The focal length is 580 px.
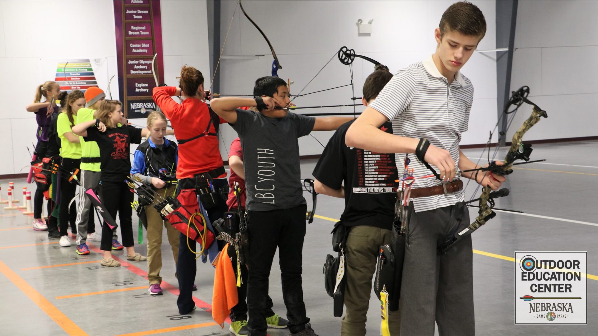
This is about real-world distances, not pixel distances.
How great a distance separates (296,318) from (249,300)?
305mm

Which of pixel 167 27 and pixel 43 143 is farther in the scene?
pixel 167 27

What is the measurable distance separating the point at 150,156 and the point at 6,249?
2.80 meters

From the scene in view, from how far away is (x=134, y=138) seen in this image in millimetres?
5555

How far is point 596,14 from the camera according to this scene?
16.5 meters

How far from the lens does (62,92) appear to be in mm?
6723

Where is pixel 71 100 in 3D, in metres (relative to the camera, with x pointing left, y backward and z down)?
(2.39, -6.12, -0.71)

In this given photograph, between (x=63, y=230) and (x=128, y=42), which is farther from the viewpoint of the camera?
(x=128, y=42)

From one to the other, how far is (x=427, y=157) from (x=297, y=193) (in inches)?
65.8

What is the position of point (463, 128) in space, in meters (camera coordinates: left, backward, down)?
(-0.60, -2.11, -0.15)

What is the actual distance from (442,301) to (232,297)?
1701 mm

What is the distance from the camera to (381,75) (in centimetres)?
280

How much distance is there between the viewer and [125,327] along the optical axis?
3812 millimetres

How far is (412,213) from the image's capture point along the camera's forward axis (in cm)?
200

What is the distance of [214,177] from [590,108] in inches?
628

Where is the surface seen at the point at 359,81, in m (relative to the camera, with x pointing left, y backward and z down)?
(-1.59, -15.22, -2.25)

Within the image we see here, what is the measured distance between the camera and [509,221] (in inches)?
258

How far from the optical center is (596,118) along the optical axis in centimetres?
1706

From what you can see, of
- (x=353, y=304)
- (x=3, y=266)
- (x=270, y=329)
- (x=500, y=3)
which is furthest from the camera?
(x=500, y=3)

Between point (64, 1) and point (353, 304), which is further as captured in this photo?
point (64, 1)

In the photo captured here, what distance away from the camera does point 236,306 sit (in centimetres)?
365

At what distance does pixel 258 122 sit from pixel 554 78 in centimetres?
1532

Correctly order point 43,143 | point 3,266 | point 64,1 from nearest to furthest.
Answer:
1. point 3,266
2. point 43,143
3. point 64,1
